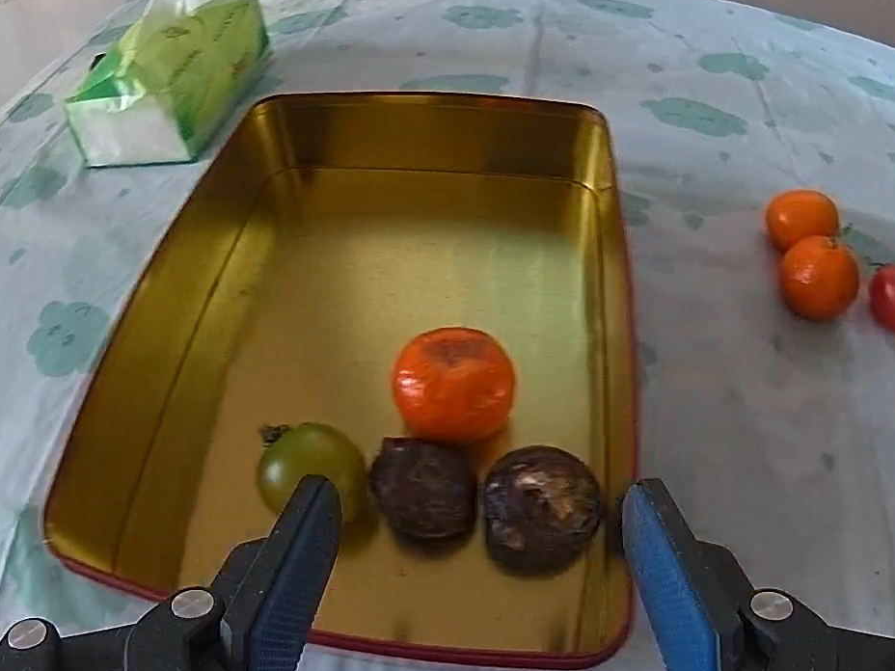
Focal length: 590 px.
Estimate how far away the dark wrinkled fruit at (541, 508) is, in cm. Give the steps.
Real span ≈ 3.8 cm
Opposite edges: (483, 514), (603, 503)
Span in pixels = sqrt((603 - 483)^2 + (514 - 503)^2) = 121 px
Distance = focal length * real span / span in pixels = 590 * 3.8 / 121 = 18.5 cm
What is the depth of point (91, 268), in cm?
26.9
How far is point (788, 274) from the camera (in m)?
0.244
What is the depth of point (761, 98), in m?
0.374
